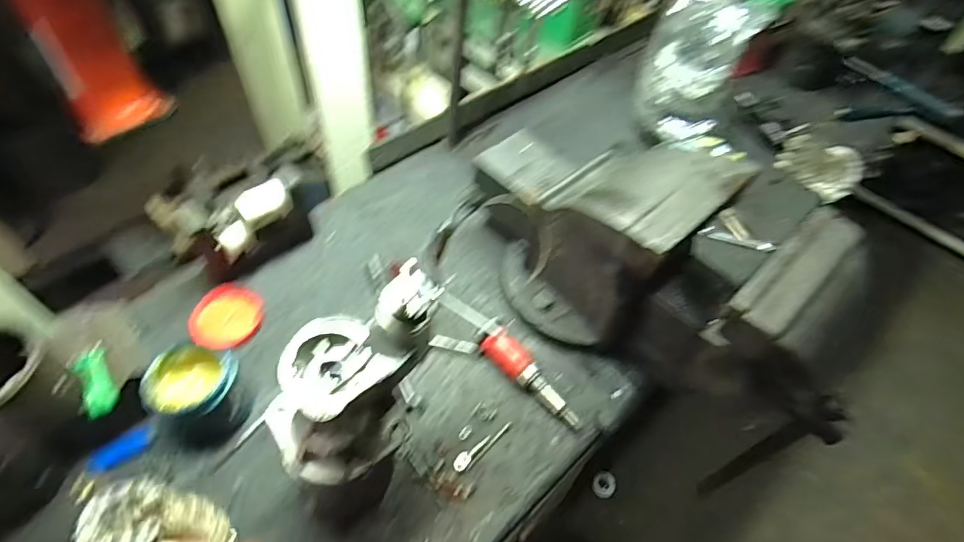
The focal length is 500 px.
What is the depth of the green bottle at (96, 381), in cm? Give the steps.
Edge pixels: (82, 352), (108, 414)
Actual size ≈ 7.5 cm
Apparent size = √((108 − 82)² + (414 − 352)²) = 67 px
Distance = focal length × actual size ÷ apparent size = 500 × 7.5 ÷ 67 = 56.0 cm
